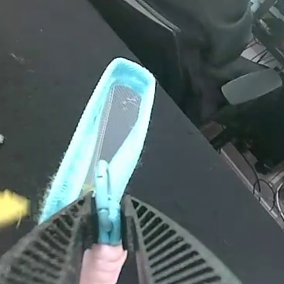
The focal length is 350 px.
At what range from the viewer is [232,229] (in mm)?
439

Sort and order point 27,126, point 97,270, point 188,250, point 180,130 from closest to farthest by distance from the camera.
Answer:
point 188,250, point 97,270, point 27,126, point 180,130

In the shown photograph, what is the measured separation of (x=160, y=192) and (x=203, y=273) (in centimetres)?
33.0

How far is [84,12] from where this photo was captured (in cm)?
54.0

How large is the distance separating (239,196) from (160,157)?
0.402ft

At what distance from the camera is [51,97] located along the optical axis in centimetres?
42.3

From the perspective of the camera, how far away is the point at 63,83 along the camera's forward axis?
443 mm

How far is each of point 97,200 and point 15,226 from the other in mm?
221

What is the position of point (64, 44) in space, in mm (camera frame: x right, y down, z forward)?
(-107, -134, 483)

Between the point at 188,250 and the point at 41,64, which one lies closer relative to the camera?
the point at 188,250

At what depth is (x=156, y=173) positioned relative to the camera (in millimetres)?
433

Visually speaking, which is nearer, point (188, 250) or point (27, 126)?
point (188, 250)

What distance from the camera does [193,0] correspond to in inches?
25.68

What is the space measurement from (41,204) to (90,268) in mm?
224

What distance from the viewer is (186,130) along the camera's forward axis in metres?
0.50

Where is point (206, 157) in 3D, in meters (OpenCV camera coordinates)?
(0.091, 0.022, 0.489)

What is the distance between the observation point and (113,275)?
13.9 centimetres

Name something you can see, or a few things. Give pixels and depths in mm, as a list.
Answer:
- pouch (118,112): 168 mm
